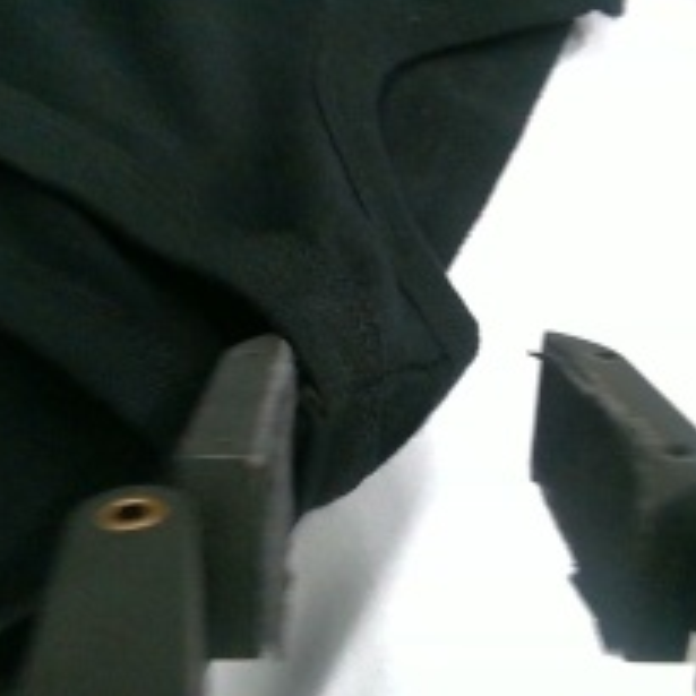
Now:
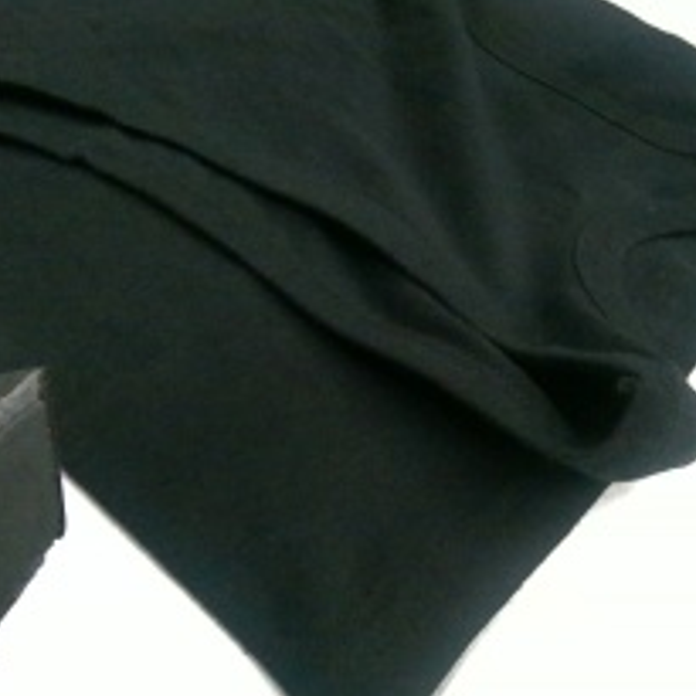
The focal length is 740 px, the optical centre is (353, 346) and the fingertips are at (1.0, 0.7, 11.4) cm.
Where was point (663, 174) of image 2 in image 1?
out of view
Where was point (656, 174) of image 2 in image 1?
out of view
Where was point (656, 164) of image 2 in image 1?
out of view
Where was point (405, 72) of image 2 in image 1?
out of view
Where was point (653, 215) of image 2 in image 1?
[417, 27]
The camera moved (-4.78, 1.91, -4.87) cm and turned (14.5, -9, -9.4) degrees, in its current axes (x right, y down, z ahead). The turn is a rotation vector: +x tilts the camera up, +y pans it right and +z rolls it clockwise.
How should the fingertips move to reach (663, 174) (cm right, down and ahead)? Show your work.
In image 1: out of view, so can't triangulate
Depth: about 28.9 cm
Right of the camera = (x - centre x) * depth / focal length = (663 - 353) * 28.9 / 740 = 12.1 cm
Down from the camera = (y - centre y) * depth / focal length = (174 - 346) * 28.9 / 740 = -6.7 cm
From the fingertips = (right, down, depth) - fingertips = (12.1, -6.7, 28.9) - (1.0, 0.7, 11.4) = (11.1, -7.4, 17.5) cm
If I closed now, would that point be between the fingertips? no
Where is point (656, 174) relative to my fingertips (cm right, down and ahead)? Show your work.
In image 1: out of view, so can't triangulate
Depth: about 28.8 cm
Right of the camera = (x - centre x) * depth / focal length = (656 - 353) * 28.8 / 740 = 11.8 cm
Down from the camera = (y - centre y) * depth / focal length = (174 - 346) * 28.8 / 740 = -6.7 cm
From the fingertips = (right, down, depth) - fingertips = (11.8, -6.7, 28.8) - (1.0, 0.7, 11.4) = (10.8, -7.4, 17.4) cm
If I closed now, would that point be between the fingertips? no
